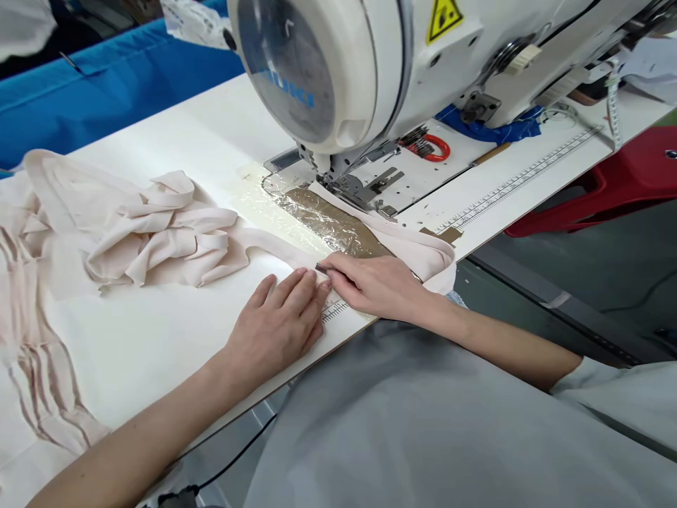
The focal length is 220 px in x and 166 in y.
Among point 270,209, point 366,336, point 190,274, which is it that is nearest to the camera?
point 190,274

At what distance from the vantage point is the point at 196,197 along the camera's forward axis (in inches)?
11.70

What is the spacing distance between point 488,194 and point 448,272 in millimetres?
168

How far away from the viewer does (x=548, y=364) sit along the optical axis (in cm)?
23.9

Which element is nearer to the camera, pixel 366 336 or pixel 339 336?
pixel 339 336

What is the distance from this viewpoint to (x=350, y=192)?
12.59 inches

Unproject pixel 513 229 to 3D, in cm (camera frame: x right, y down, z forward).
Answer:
(79.5, -14.7, 113.9)

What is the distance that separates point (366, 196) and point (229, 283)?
241 mm

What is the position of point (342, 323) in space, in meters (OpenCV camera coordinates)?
(0.004, 0.109, 0.270)

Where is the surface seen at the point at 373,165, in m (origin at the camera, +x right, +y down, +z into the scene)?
(0.049, -0.172, 0.337)

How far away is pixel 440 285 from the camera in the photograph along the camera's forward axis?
0.281m

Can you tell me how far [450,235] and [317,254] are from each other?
18.0 cm

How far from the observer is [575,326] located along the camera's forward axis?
1088mm

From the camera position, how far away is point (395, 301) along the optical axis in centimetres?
21.8

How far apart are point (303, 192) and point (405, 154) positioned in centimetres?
16.9

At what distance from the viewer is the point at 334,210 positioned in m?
0.310

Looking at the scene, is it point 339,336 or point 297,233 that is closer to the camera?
point 339,336

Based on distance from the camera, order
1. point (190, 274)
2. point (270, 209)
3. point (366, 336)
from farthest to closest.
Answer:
1. point (366, 336)
2. point (270, 209)
3. point (190, 274)

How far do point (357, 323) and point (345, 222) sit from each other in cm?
16.9

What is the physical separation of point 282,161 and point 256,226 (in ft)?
0.464

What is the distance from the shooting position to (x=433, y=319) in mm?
224

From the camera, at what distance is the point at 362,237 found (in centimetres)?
30.2

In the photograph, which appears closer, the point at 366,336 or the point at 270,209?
the point at 270,209
